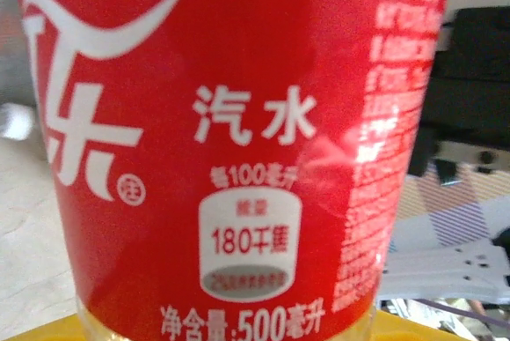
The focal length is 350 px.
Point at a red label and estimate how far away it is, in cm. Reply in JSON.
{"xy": [229, 114], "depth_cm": 4.6}
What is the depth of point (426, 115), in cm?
14.6
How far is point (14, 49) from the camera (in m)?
0.245
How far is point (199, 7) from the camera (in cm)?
4.3
